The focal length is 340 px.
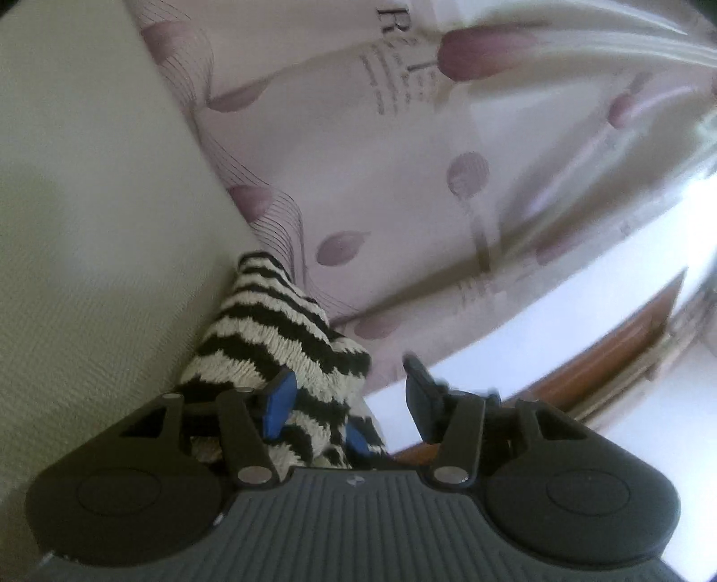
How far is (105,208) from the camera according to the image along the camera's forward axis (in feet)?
0.459

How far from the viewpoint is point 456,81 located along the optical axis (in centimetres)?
34.6

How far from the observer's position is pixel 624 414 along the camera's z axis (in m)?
1.129

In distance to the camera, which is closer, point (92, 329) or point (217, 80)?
point (92, 329)

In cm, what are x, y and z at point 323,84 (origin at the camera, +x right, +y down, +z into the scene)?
(-3.5, -25.5, 33.2)

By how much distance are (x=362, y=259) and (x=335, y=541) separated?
0.499 m

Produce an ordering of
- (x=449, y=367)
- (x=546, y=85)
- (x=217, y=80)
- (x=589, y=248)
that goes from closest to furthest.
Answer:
(x=217, y=80), (x=546, y=85), (x=589, y=248), (x=449, y=367)

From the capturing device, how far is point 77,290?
0.102 metres

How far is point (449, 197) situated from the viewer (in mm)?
486

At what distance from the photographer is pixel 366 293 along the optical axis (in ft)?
1.883

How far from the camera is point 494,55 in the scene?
316mm

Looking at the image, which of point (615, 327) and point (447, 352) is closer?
point (447, 352)

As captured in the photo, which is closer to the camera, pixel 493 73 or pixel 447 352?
pixel 493 73

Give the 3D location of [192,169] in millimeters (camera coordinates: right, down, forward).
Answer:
(-167, -135, 296)

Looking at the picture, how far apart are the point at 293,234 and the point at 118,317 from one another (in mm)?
368

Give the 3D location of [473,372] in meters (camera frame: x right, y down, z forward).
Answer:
(0.321, 0.196, 0.829)

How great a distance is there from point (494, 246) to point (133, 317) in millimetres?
574

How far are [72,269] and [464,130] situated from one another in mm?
475

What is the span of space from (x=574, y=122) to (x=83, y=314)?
0.661 meters

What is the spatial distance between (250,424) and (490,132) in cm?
50.0

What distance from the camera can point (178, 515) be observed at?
4.6 cm

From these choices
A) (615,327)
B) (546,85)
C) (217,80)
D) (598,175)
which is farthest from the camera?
(615,327)

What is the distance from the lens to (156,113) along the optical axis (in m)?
0.245
